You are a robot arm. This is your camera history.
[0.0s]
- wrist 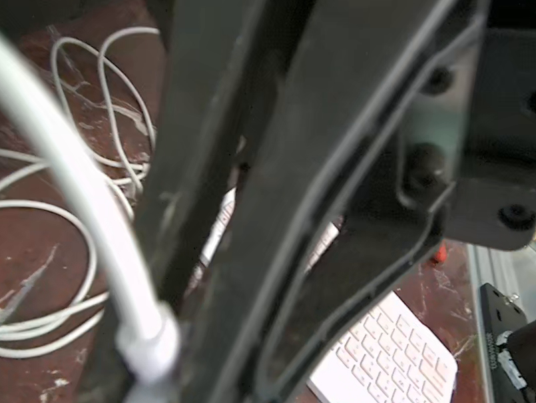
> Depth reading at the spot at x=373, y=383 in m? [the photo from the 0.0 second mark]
0.334 meters
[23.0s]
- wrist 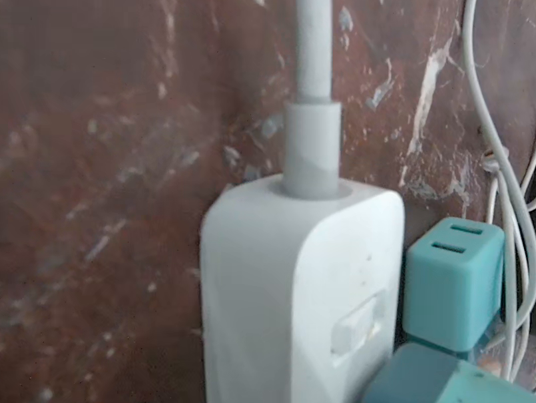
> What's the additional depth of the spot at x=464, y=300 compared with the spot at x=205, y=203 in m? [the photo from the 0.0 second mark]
0.425 meters
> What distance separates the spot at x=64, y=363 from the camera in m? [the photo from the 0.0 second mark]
0.226 meters
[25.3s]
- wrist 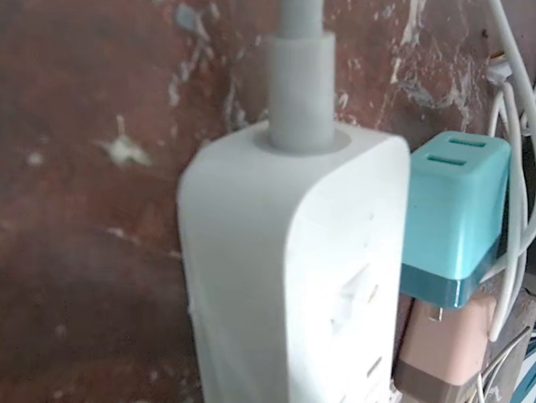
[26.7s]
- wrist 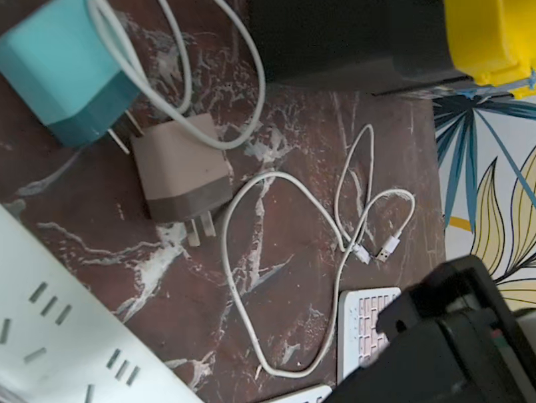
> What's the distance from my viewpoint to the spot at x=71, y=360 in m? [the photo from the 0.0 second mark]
0.229 meters
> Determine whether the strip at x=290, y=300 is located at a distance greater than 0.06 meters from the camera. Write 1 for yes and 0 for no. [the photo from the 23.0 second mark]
1
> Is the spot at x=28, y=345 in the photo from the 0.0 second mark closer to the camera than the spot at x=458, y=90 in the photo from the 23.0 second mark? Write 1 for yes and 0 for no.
0
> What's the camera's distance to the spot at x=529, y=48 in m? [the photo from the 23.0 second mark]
0.241 meters
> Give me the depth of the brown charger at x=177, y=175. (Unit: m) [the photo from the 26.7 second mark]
0.214 meters
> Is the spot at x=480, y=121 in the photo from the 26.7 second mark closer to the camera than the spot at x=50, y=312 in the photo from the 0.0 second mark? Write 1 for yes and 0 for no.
0
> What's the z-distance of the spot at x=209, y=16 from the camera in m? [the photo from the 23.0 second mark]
0.082 meters
